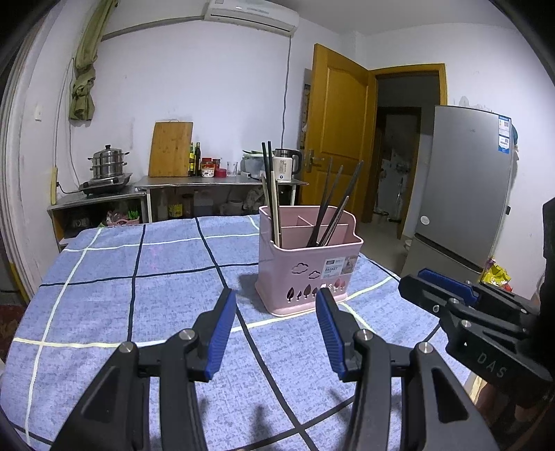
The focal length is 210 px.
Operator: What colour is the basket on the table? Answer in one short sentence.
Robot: The basket is pink.
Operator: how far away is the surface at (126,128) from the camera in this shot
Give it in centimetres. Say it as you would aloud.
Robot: one hundred eight centimetres
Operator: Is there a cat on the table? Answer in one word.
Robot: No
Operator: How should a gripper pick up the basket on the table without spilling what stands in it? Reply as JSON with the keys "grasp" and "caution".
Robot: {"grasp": "Hold it firmly by the rim or a side wall and lift straight up", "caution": "Keep it level and avoid knocking the long items sticking out of the top"}
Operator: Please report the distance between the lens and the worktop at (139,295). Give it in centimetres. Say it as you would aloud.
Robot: twenty-five centimetres
